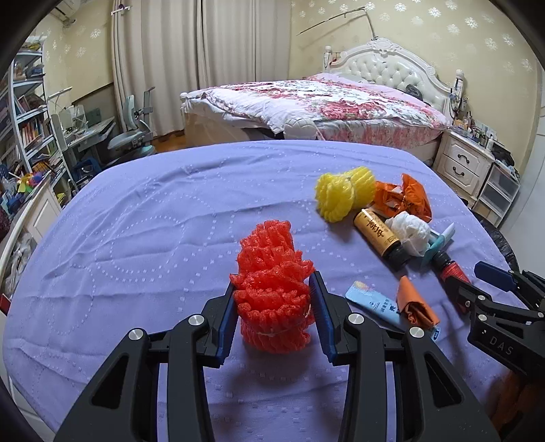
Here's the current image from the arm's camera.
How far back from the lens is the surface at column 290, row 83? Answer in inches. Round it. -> 62 in
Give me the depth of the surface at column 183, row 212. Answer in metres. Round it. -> 0.23 m
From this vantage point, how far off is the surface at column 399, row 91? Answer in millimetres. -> 1364 mm
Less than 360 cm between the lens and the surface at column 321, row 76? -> yes
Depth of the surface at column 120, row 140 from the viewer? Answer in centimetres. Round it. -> 152 cm
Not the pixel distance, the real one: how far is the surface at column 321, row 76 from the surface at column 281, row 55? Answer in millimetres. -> 952 mm
